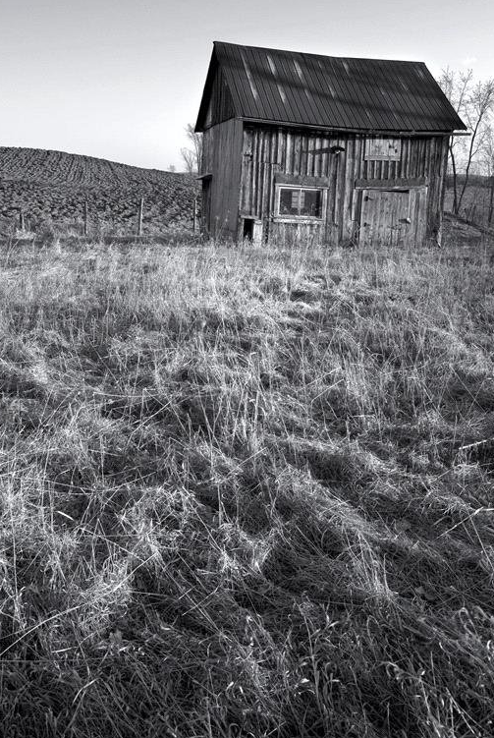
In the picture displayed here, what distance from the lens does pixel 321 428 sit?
4231 millimetres

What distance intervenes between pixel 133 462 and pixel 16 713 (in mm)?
1764

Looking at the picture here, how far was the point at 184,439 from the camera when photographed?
3980 millimetres

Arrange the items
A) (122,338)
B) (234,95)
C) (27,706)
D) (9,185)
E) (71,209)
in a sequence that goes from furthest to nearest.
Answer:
(9,185) → (71,209) → (234,95) → (122,338) → (27,706)

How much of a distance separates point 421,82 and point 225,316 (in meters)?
16.1

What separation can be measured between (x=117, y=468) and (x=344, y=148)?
610 inches

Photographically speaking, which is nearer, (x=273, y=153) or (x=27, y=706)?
(x=27, y=706)

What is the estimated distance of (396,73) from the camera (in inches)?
730

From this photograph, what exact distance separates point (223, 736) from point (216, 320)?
5.01m

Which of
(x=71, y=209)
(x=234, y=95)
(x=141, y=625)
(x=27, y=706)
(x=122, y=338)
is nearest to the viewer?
(x=27, y=706)

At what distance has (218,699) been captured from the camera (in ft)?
6.78

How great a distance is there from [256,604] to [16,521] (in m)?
1.29

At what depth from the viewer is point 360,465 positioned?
369 cm

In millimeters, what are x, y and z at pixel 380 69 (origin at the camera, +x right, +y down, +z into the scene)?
(4418, -9911, 18525)

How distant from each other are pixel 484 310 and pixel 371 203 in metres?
10.8

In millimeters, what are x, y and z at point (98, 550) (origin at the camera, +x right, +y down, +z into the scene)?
(-744, 910, 2887)

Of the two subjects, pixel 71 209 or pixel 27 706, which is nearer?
pixel 27 706

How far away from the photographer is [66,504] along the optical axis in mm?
3235

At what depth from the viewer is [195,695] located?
2.09m

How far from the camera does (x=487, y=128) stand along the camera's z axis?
139 ft

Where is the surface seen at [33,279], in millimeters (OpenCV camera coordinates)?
(-3140, -1319, 8320)

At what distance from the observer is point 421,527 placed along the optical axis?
313 cm

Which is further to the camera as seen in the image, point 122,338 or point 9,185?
point 9,185
